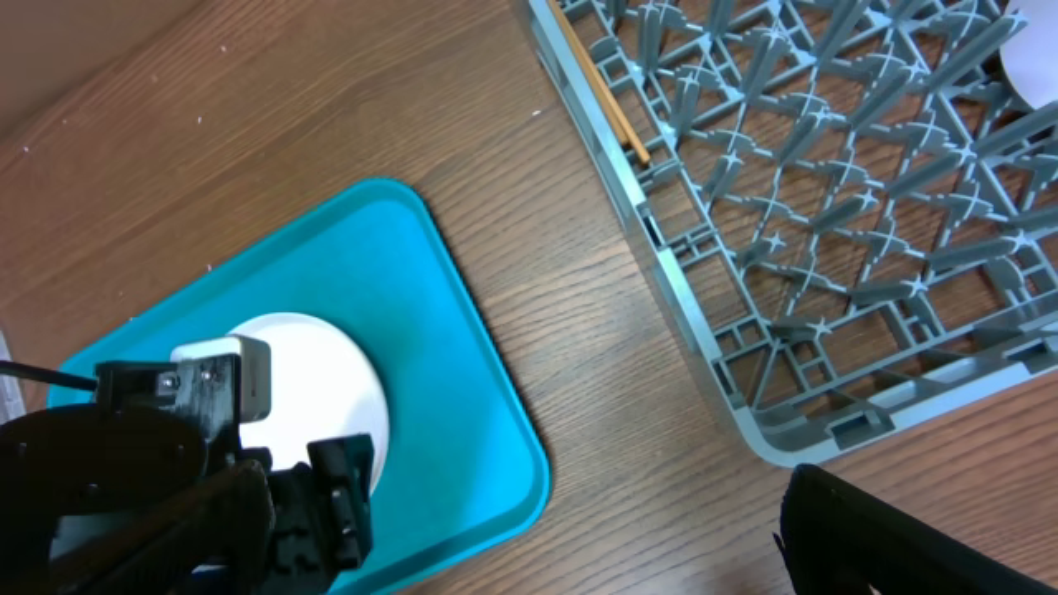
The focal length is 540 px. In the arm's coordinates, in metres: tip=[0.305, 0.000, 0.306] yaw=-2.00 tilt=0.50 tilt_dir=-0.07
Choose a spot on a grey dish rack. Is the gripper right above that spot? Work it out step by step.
Grey dish rack: pixel (865, 316)
Spot straight below the gripper: (604, 358)
Offset right in the image ≈ 0.177 m
Offset up in the image ≈ 0.032 m
Image right, in the arm's axes = (cos(yaw), sin(yaw)) = (cos(-2.00), sin(-2.00)) = (-0.416, -0.909)
Image up, in the arm's axes = (-sin(yaw), cos(yaw)) = (0.909, -0.416)
Move = offset right * image right + offset up * image up = 0.177 * (-0.416, -0.909) + 0.032 * (0.909, -0.416) = (-0.045, -0.174) m
Goal = tip + move = (0.305, 0.000) + (-0.045, -0.174) = (0.260, -0.174) m
Length of the move = sqrt((-0.045)^2 + (-0.174)^2) = 0.180 m
Lined up (within 0.02 m)? 0.180 >= 0.02, so no
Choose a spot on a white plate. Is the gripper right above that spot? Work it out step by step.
White plate: pixel (328, 399)
Spot straight below the gripper: (604, 358)
Offset right in the image ≈ -0.229 m
Offset up in the image ≈ -0.039 m
Image right, in the arm's axes = (cos(yaw), sin(yaw)) = (cos(-2.00), sin(-2.00)) = (-0.416, -0.909)
Image up, in the arm's axes = (-sin(yaw), cos(yaw)) = (0.909, -0.416)
Move = offset right * image right + offset up * image up = -0.229 * (-0.416, -0.909) + (-0.039) * (0.909, -0.416) = (0.060, 0.224) m
Goal = tip + move = (0.305, 0.000) + (0.060, 0.224) = (0.365, 0.224) m
Length of the move = sqrt(0.060^2 + 0.224^2) = 0.232 m
Lined up (within 0.02 m)? 0.232 >= 0.02, so no
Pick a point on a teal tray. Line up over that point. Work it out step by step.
Teal tray: pixel (354, 266)
Spot straight below the gripper: (604, 358)
Offset right in the image ≈ -0.209 m
Offset up in the image ≈ 0.072 m
Image right, in the arm's axes = (cos(yaw), sin(yaw)) = (cos(-2.00), sin(-2.00)) = (-0.416, -0.909)
Image up, in the arm's axes = (-sin(yaw), cos(yaw)) = (0.909, -0.416)
Move = offset right * image right + offset up * image up = -0.209 * (-0.416, -0.909) + 0.072 * (0.909, -0.416) = (0.152, 0.160) m
Goal = tip + move = (0.305, 0.000) + (0.152, 0.160) = (0.457, 0.160) m
Length of the move = sqrt(0.152^2 + 0.160^2) = 0.221 m
Lined up to begin with (within 0.02 m)? 0.221 >= 0.02, so no
